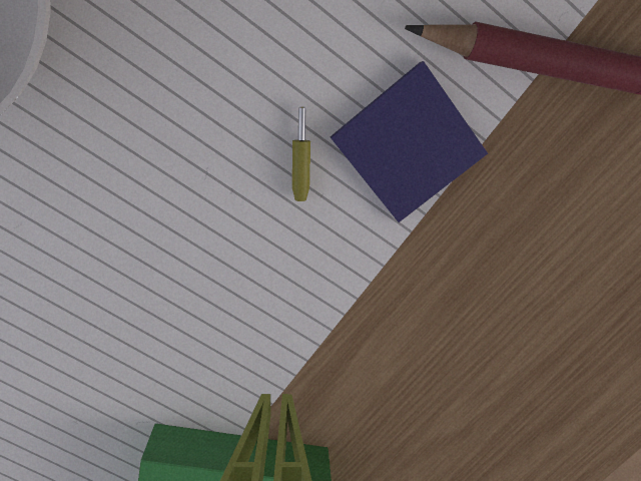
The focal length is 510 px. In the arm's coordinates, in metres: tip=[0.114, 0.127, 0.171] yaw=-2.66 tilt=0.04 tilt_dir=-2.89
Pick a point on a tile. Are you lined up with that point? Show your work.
Tile: at (410, 142)
Where the gripper would land: (283, 239)
Gap right in the picture ≈ 0.070 m
Gap up in the picture ≈ 0.058 m
Picture right, in the arm's axes = (cos(yaw), sin(yaw)) = (cos(-2.66), sin(-2.66)) = (-0.886, -0.463)
Picture up, in the arm's axes = (-sin(yaw), cos(yaw)) = (0.463, -0.886)
Move = gap right × picture right + gap up × picture up = 0.070 × (-0.886, -0.463) + 0.058 × (0.463, -0.886) = (-0.035, -0.084) m
Goal = tip + move = (0.114, 0.127) + (-0.035, -0.084) = (0.079, 0.043) m
Distance to move = √((-0.035)² + (-0.084)²) = 0.091 m
Lined up (within 0.02 m)? 0.091 ≥ 0.02, so no
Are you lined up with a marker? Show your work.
Marker: at (537, 54)
Where the gripper would land: (283, 239)
Gap right in the picture ≈ 0.128 m
Gap up in the picture ≈ 0.105 m
Picture right, in the arm's axes = (cos(yaw), sin(yaw)) = (cos(-2.66), sin(-2.66)) = (-0.886, -0.463)
Picture up, in the arm's axes = (-sin(yaw), cos(yaw)) = (0.463, -0.886)
Move = gap right × picture right + gap up × picture up = 0.128 × (-0.886, -0.463) + 0.105 × (0.463, -0.886) = (-0.065, -0.152) m
Goal = tip + move = (0.114, 0.127) + (-0.065, -0.152) = (0.049, -0.025) m
Distance to move = √((-0.065)² + (-0.152)²) = 0.165 m
Lined up (within 0.02 m)? 0.165 ≥ 0.02, so no
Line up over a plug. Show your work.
Plug: at (300, 160)
Where the gripper would land: (283, 239)
Gap right in the picture ≈ 0.009 m
Gap up in the picture ≈ 0.048 m
Picture right, in the arm's axes = (cos(yaw), sin(yaw)) = (cos(-2.66), sin(-2.66)) = (-0.886, -0.463)
Picture up, in the arm's axes = (-sin(yaw), cos(yaw)) = (0.463, -0.886)
Move = gap right × picture right + gap up × picture up = 0.009 × (-0.886, -0.463) + 0.048 × (0.463, -0.886) = (0.014, -0.047) m
Goal = tip + move = (0.114, 0.127) + (0.014, -0.047) = (0.128, 0.080) m
Distance to move = √(0.014² + (-0.047)²) = 0.049 m
Lined up to begin with (within 0.02 m)? 0.049 ≥ 0.02, so no
